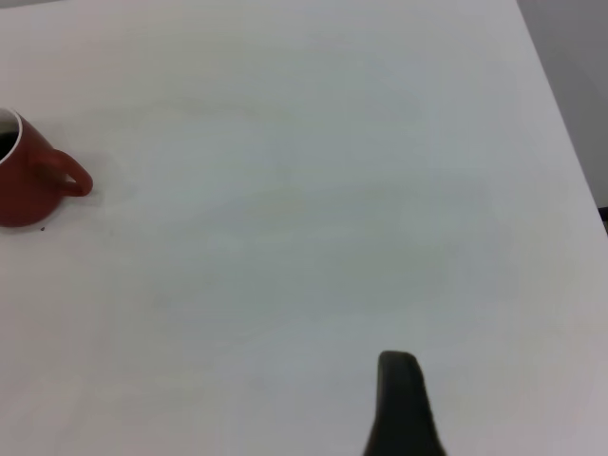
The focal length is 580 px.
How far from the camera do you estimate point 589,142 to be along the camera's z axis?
0.877 m

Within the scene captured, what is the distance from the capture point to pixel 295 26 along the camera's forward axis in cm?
67.9

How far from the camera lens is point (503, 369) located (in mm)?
475

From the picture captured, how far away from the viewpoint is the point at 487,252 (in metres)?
0.526

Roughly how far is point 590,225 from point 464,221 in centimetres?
11.3

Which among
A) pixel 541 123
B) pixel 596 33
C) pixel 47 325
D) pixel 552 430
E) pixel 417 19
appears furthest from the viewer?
pixel 596 33

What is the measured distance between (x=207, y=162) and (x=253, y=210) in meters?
0.076

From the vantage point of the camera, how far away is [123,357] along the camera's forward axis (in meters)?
0.495

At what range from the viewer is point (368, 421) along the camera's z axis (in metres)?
0.460

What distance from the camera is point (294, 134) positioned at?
1.977 feet

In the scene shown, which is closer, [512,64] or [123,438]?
[123,438]

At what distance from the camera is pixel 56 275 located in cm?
53.6

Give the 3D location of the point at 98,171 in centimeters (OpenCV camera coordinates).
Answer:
(-20.4, -6.3, 59.1)

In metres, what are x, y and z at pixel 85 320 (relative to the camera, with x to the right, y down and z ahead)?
(-0.189, 0.078, 0.513)

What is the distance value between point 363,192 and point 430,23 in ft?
0.805

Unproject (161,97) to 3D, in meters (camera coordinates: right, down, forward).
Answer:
(-0.151, -0.148, 0.635)

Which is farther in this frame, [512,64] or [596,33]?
[596,33]

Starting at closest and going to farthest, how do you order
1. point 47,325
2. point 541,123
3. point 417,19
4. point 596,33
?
point 47,325
point 541,123
point 417,19
point 596,33

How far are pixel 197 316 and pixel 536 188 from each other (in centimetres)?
34.1

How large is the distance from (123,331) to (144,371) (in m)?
0.043

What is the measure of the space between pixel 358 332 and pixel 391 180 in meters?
0.162

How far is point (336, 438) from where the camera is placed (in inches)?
17.89

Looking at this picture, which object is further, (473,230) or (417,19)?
(417,19)
